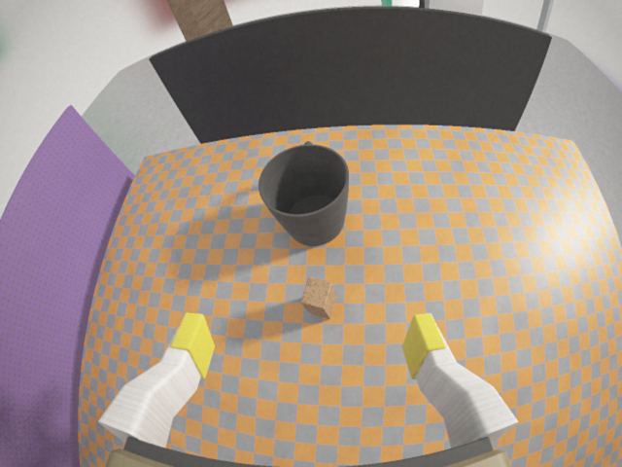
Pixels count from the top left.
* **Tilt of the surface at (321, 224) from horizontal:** 85°
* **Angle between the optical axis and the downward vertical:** 29°
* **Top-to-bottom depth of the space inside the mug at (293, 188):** 9 centimetres
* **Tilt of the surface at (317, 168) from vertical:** 6°
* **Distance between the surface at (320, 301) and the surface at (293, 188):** 16 centimetres
